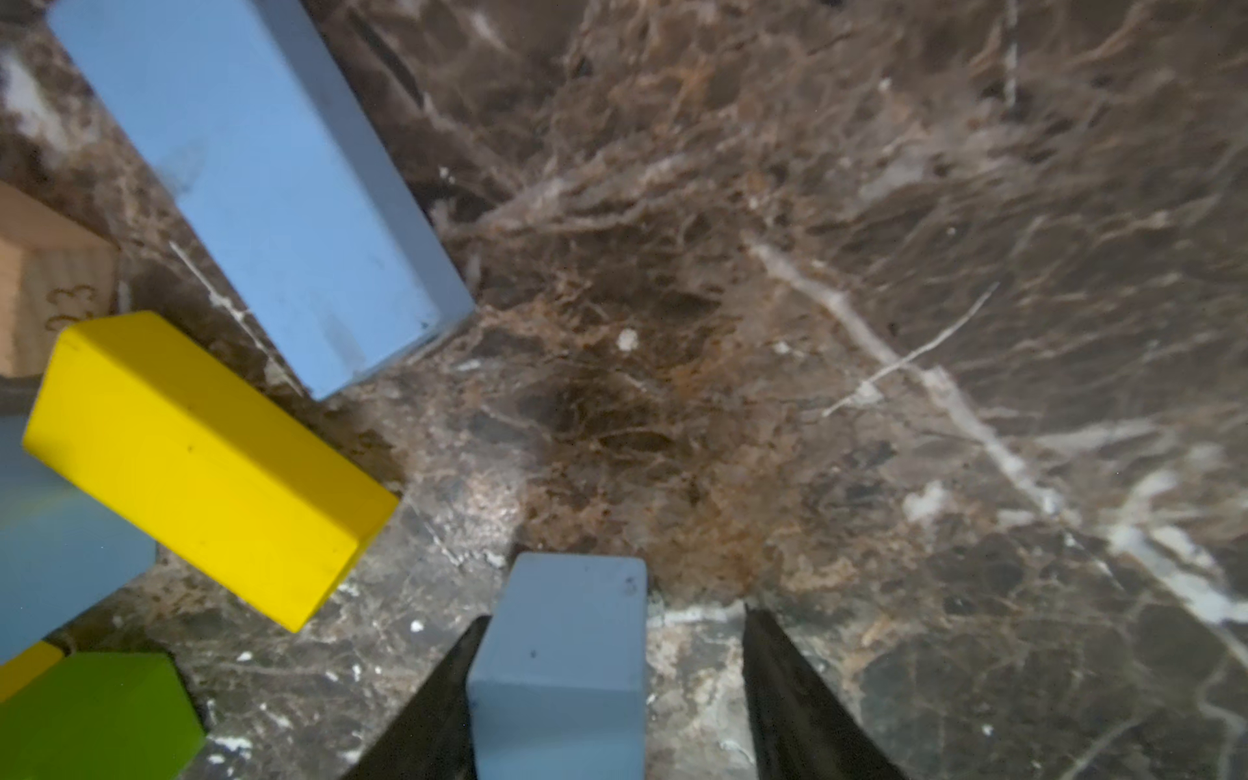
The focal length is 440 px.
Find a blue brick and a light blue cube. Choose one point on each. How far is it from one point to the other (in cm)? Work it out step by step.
Blue brick: pixel (218, 82), depth ≈ 6.2 cm
Light blue cube: pixel (556, 675), depth ≈ 7.4 cm
Difference in the image plane ≈ 9.7 cm
Depth difference = 7.4 − 6.2 = 1.2 cm
Distance = √(difference in the image plane² + depth difference²) = √(9.7² + 1.2²) = 9.8 cm
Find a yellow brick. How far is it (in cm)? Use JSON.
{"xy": [149, 426], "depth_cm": 7.9}
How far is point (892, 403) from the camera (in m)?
0.08
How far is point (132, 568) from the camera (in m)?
0.10
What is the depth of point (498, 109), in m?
0.07
